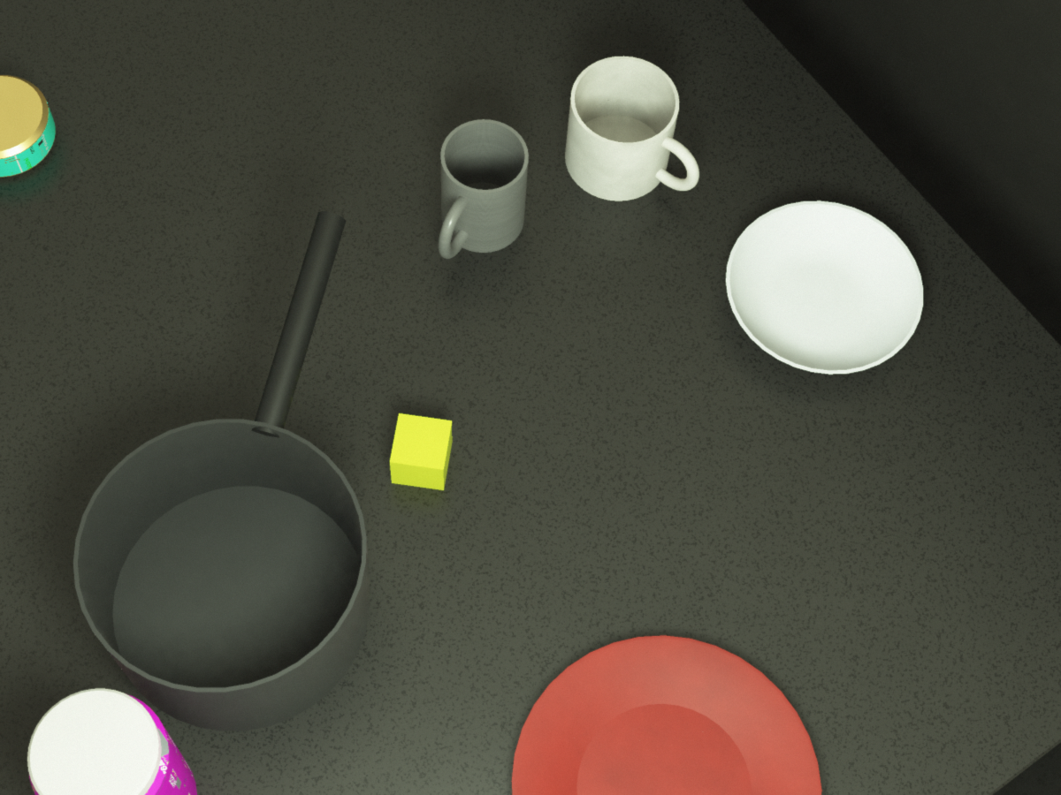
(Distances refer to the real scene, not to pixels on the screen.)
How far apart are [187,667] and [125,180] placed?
43.3 centimetres

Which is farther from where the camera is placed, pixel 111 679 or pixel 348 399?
pixel 348 399

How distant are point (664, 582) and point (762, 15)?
0.77 metres

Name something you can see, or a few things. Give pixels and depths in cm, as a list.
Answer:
- bowl [824,287]: 137.5 cm
- cube [421,451]: 125.6 cm

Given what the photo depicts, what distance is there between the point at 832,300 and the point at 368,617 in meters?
0.46

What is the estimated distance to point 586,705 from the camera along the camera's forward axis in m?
1.21

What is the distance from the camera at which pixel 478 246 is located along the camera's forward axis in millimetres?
1371

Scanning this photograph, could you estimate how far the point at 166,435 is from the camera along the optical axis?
3.846 feet

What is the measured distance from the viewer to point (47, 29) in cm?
146.1

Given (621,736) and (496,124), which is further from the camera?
(496,124)

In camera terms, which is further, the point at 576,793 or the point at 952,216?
the point at 952,216

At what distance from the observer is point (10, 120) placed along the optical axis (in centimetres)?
137.7

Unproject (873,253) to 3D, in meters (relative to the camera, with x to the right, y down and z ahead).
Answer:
(0.286, -0.120, 1.379)

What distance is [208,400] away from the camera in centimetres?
131.2

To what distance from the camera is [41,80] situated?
4.716ft

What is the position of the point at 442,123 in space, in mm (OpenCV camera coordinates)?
(-76, -238, 1435)

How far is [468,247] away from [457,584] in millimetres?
294

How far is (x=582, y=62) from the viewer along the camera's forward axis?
146.9 centimetres
